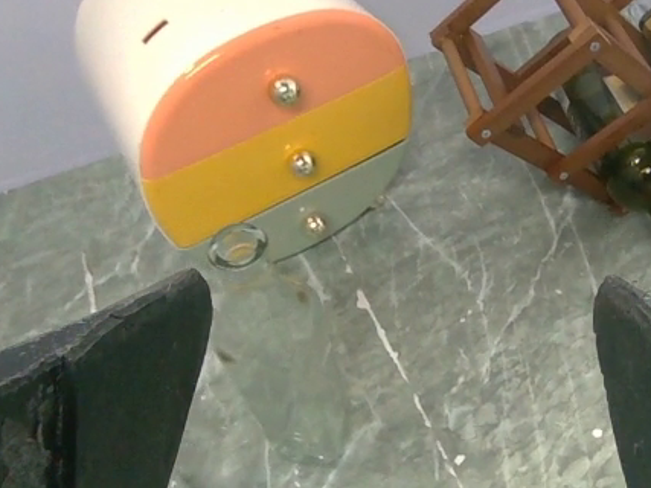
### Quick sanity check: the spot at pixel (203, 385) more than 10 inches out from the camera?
yep

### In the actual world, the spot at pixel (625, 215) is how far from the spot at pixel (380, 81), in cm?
~29.1 centimeters

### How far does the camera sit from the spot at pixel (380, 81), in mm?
~517 millimeters

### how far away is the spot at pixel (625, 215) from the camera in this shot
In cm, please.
~61.7 centimeters

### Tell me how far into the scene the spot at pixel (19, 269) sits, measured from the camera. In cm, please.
~67.4 centimeters

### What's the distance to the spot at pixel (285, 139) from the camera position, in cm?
~51.0 centimeters

